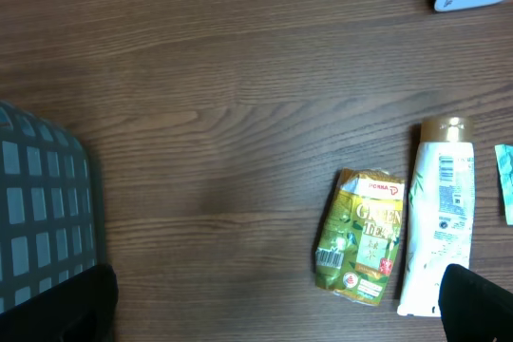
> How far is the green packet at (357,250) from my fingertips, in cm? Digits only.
23.6
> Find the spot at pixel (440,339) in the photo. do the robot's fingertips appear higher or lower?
higher
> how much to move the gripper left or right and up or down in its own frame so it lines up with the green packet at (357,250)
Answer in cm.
right 8.5, down 13.5
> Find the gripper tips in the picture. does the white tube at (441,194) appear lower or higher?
higher
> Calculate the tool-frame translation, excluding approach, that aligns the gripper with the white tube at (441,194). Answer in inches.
right 6.6, down 3.2
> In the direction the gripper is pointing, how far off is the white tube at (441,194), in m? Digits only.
0.194
